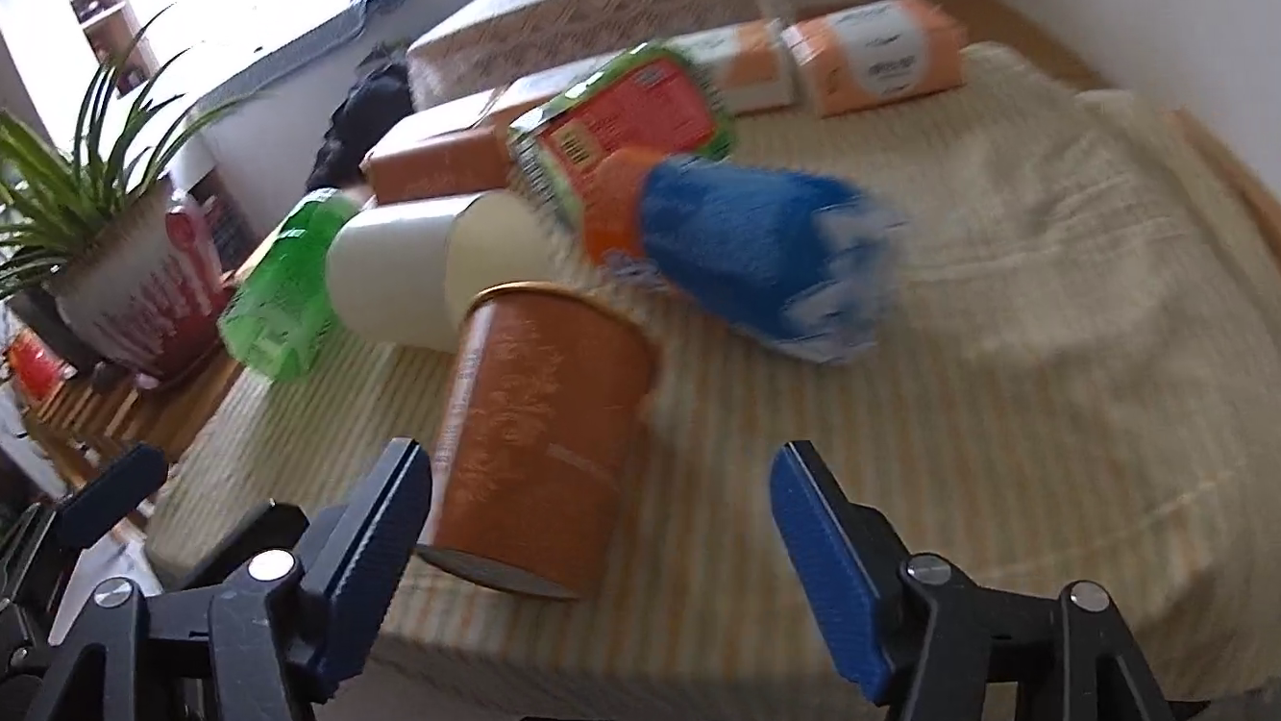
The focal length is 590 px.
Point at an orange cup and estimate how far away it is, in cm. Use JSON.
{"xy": [537, 443], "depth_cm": 16.3}
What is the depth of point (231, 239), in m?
2.417
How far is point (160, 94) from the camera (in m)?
2.089
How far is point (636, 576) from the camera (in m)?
0.175
